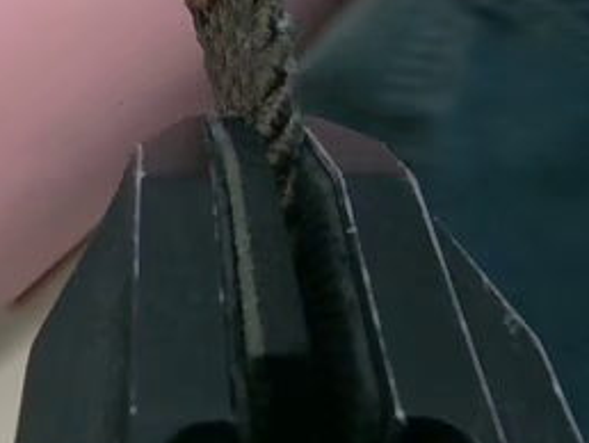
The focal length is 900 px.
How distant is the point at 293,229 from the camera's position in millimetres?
75

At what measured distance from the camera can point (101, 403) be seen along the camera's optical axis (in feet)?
0.20

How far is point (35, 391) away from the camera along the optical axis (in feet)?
0.20

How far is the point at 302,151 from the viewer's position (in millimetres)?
78

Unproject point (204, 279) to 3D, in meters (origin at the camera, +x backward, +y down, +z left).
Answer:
(-0.064, 0.004, 0.007)

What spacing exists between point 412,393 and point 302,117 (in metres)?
0.03

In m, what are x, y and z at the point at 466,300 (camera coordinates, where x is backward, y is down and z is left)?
(-0.068, 0.006, -0.012)

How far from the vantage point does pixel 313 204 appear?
0.241 ft

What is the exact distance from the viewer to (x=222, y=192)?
72 mm

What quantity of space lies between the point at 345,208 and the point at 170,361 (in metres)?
0.02

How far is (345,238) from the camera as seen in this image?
69mm

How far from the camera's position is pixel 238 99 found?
0.09 m

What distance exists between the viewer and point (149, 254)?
0.07 meters

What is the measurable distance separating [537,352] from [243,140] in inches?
1.16

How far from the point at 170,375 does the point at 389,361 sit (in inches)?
0.57

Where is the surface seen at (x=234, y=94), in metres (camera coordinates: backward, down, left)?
(-0.087, -0.012, 0.006)
